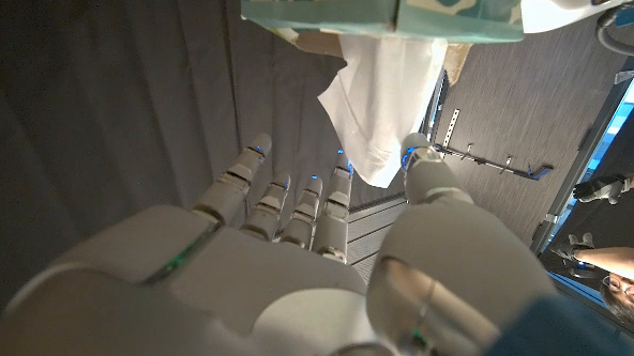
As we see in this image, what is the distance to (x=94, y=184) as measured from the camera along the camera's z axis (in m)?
0.542

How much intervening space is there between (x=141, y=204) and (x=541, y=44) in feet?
7.472

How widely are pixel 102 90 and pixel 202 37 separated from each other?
0.218 m

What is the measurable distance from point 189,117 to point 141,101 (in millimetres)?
89

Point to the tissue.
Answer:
(383, 92)

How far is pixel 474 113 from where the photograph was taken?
6.517 ft

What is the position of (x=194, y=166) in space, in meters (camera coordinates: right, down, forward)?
(-0.311, -0.026, 0.629)

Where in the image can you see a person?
[630,290]

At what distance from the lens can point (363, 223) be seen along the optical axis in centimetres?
223.6

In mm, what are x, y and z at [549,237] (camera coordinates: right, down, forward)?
(1719, 410, 1670)

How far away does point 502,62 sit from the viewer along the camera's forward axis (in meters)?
1.739

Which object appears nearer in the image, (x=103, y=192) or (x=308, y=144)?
(x=103, y=192)

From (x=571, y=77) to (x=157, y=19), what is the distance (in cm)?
211.7

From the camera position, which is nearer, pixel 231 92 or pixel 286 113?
pixel 231 92

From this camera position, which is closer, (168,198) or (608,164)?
(168,198)

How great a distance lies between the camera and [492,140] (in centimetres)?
189.8

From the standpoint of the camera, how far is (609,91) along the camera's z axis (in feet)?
4.259

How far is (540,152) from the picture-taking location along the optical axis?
1627 millimetres

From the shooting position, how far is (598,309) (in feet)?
4.951
